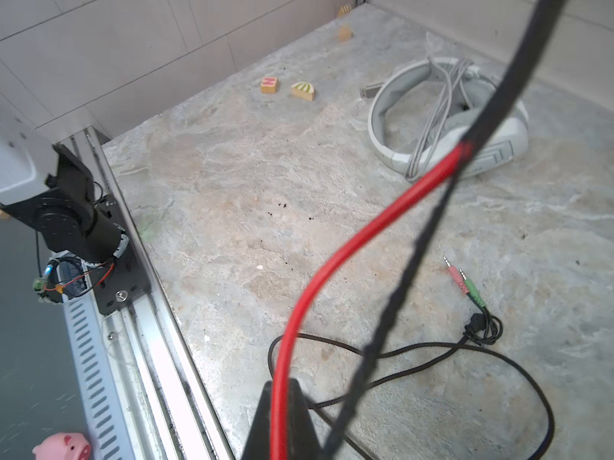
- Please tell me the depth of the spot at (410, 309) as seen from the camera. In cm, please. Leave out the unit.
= 32.5
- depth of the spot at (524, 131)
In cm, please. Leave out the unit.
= 33.7
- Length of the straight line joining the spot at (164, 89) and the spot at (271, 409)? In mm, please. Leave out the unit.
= 682
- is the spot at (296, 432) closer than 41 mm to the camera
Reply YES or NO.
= NO
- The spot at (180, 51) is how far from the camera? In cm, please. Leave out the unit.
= 55.1
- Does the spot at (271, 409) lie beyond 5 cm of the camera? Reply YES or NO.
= YES
